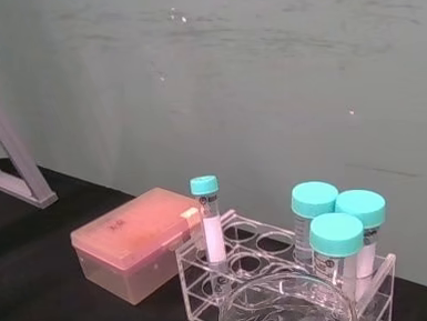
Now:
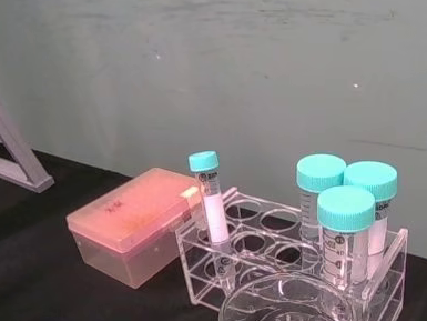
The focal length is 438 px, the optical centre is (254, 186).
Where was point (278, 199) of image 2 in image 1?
[274, 222]
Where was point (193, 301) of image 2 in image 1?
[190, 318]
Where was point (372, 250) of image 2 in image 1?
[360, 273]
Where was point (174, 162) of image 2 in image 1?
[175, 183]
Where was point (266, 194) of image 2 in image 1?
[263, 217]
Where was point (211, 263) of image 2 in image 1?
[208, 282]
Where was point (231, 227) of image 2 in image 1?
[228, 247]
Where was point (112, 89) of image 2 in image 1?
[116, 108]
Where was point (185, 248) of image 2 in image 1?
[184, 266]
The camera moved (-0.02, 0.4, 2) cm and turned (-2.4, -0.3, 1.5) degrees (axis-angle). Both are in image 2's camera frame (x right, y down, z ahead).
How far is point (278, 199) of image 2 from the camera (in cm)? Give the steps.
In image 1: (274, 222)
Lens distortion: small
Corrected for the turn = (274, 222) rotated by (2.4, 0.3, -1.5) degrees = (277, 203)
Shift in y = 203 − 199 = 4 px, too small to triangulate
Depth by eye ≈ 84.5 cm
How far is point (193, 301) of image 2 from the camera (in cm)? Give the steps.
In image 1: (190, 318)
Lens distortion: small
Corrected for the turn = (190, 318) rotated by (2.4, 0.3, -1.5) degrees = (196, 300)
Shift in x = 196 − 193 = 3 px, too small to triangulate
Depth by eye ≈ 36.8 cm
